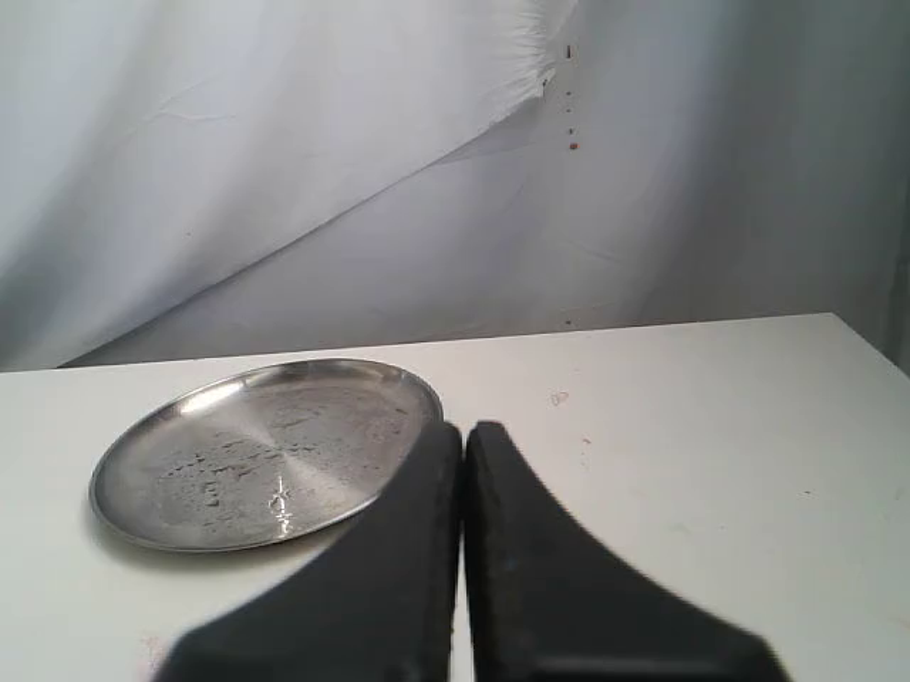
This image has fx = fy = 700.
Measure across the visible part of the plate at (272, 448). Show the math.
True size ≈ 25.6 cm
Edge pixels: (96, 513), (436, 400)
Size in pixels = √((436 − 96)² + (513 − 400)²) = 358 px
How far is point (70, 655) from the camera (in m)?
0.38
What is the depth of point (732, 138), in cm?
86.0
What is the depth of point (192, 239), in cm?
94.2
